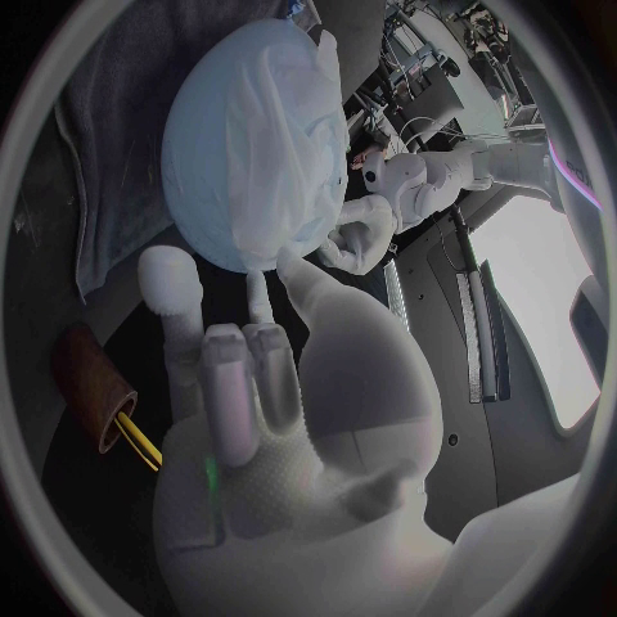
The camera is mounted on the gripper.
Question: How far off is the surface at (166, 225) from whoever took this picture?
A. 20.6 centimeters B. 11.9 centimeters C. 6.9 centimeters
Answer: A

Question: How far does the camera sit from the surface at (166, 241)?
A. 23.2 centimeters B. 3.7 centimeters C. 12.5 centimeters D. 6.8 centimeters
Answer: A

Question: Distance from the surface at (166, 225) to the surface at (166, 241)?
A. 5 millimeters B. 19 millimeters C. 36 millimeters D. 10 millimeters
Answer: C

